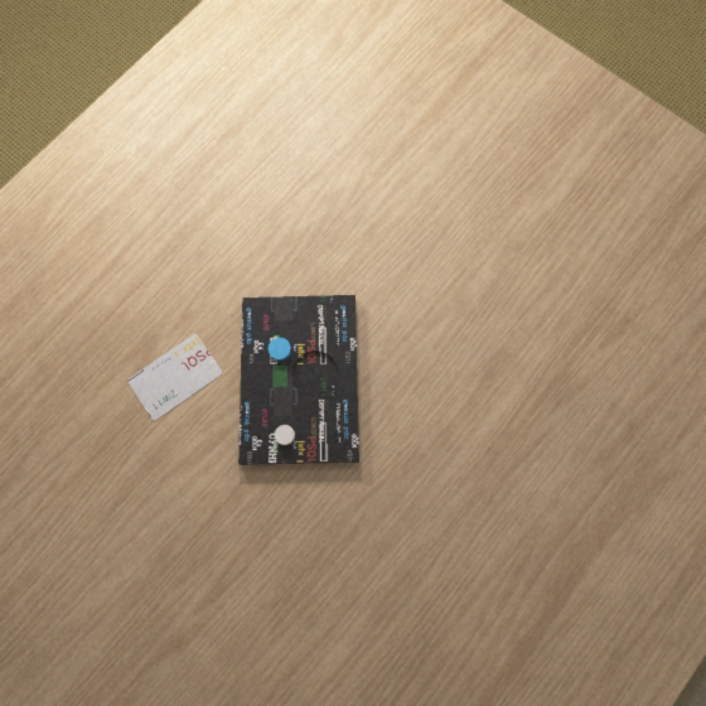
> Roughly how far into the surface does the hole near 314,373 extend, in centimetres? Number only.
0.4
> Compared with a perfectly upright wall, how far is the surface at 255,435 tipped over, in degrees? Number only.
90
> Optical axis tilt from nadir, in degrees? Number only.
13
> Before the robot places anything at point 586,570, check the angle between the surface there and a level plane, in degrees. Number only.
0
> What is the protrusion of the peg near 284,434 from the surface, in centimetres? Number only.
0.8
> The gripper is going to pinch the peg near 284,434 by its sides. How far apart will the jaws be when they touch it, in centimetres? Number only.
1.9
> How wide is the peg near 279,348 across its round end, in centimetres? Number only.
2.3
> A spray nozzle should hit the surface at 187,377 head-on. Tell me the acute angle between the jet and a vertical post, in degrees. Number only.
0
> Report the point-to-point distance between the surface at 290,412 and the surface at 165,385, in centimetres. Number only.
13.7
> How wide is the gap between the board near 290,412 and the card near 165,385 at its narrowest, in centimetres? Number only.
2.2
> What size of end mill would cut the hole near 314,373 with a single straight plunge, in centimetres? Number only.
4.9
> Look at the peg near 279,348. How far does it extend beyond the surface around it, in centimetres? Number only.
0.8
